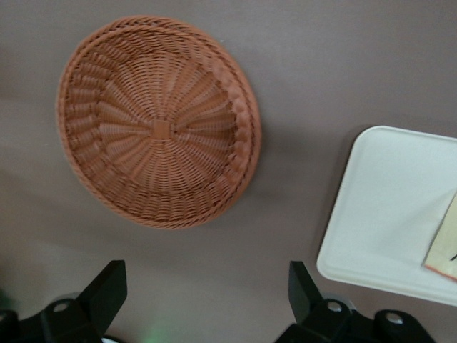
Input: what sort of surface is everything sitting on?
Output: Everything is on a plain, smooth grey surface.
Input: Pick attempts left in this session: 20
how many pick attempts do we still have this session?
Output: There are 20 pick attempts left.
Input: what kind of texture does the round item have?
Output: woven wicker texture
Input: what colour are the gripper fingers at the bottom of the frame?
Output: The gripper fingers are black.
Input: How much more forward travel do the fingers need to be level with the tray near column 385, row 207?
Output: 25.7 cm
Input: How far is the spot near column 444, row 250 from the end of the gripper fingers?
Output: 44.8 cm
Input: gripper to the tray near column 385, row 207: go left or go right?
Output: right
